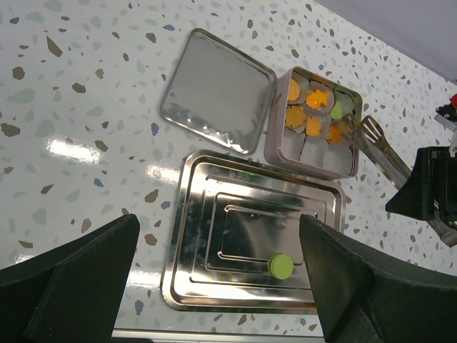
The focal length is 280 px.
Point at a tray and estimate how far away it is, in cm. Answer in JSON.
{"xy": [240, 210], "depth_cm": 49.2}
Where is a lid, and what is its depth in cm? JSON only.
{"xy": [219, 92], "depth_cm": 50.3}
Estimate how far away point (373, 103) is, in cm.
66.5
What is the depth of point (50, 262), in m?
0.083
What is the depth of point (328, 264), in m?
0.104
